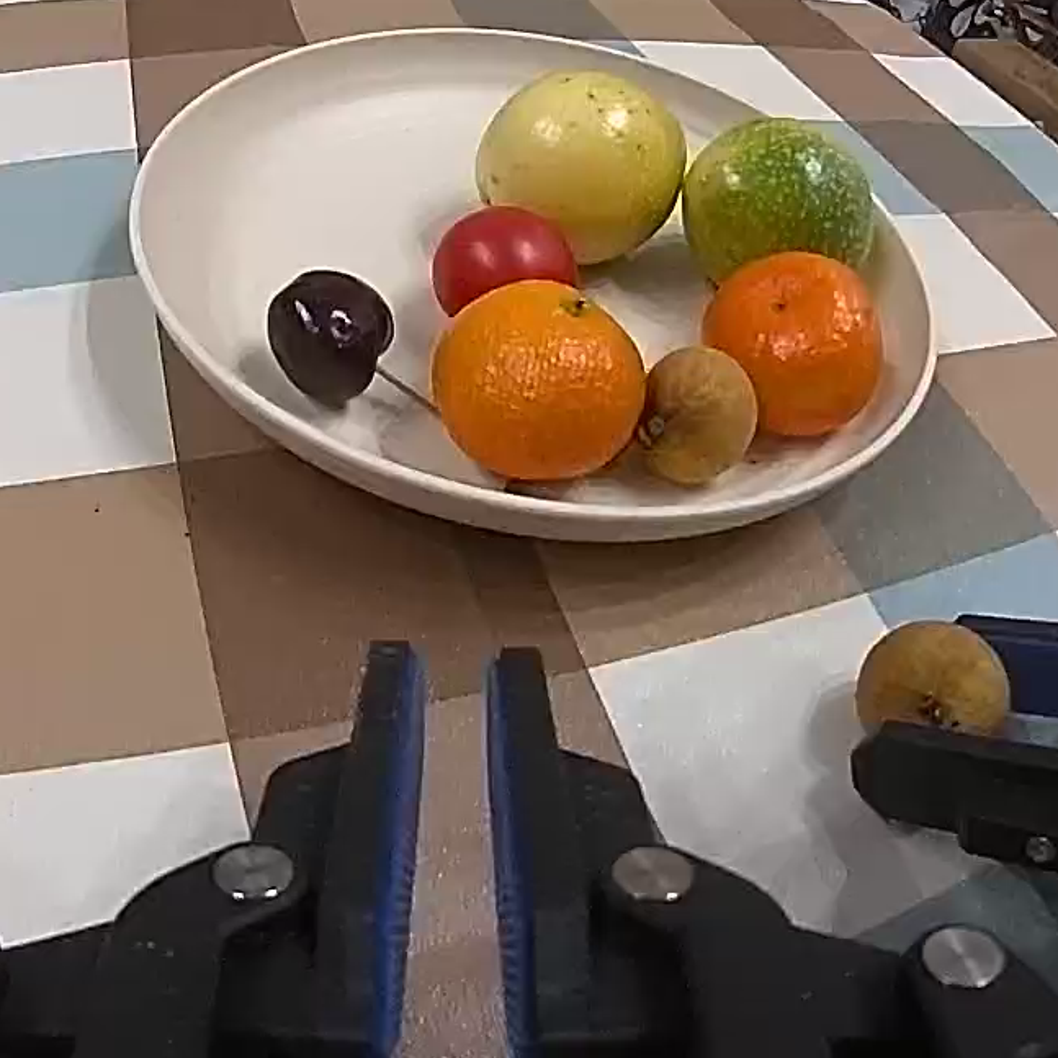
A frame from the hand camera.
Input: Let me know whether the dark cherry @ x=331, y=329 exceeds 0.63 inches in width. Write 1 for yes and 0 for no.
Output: 1
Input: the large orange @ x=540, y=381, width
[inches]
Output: 1.7 inches
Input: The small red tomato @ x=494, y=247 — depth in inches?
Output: 9.5 inches
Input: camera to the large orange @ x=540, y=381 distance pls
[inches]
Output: 7.9 inches
